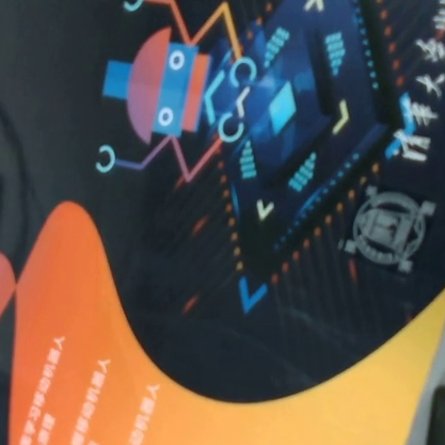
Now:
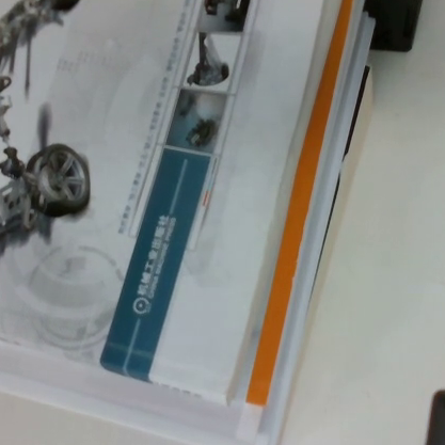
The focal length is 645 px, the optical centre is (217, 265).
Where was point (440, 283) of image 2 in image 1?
out of view
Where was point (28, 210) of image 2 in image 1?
out of view
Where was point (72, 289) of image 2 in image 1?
out of view
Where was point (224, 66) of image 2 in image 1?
out of view
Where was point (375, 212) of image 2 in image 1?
out of view
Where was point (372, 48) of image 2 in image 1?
out of view
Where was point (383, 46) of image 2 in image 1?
out of view
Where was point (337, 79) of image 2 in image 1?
out of view
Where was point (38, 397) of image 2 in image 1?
out of view
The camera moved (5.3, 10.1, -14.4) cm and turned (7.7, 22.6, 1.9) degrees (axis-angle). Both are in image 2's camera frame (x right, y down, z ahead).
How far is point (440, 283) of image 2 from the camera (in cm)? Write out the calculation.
Match in image 1: out of view, so can't triangulate
Depth ≈ 32.5 cm
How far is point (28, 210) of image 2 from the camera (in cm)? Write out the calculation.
Match in image 1: out of view, so can't triangulate
Depth ≈ 27.4 cm
